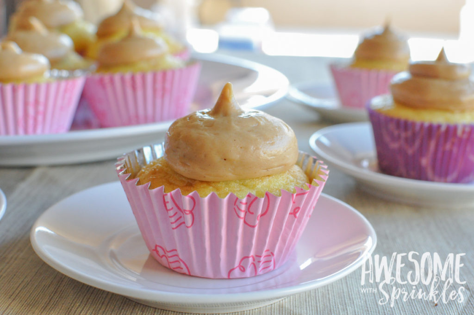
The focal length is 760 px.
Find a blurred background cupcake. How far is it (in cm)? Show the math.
Pixel: (140, 81)
Edge pixels: (84, 85), (197, 77)
Size in the image = √((197 − 84)² + (85 − 77)²) = 113 px
Real size ≈ 6.5 cm
Distance = focal length × real size / size in the image = 760 × 6.5 / 113 = 43.7 cm
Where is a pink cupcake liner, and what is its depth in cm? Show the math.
Pixel: (220, 223)
Edge pixels: (134, 214), (315, 240)
Size in the image = √((315 − 134)² + (240 − 214)²) = 183 px
Real size ≈ 6.4 cm
Distance = focal length × real size / size in the image = 760 × 6.4 / 183 = 26.6 cm
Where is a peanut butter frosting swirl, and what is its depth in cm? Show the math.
Pixel: (229, 142)
Edge pixels: (165, 142), (296, 142)
Size in the image = 296 − 165 = 131 px
Real size ≈ 4.6 cm
Distance = focal length × real size / size in the image = 760 × 4.6 / 131 = 26.7 cm
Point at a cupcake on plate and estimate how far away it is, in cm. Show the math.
Pixel: (223, 192)
Edge pixels: (131, 204), (327, 176)
Size in the image = √((327 − 131)² + (204 − 176)²) = 198 px
Real size ≈ 6.9 cm
Distance = focal length × real size / size in the image = 760 × 6.9 / 198 = 26.5 cm
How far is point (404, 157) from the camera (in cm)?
37.0
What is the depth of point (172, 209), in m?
0.260
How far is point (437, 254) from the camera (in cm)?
29.9
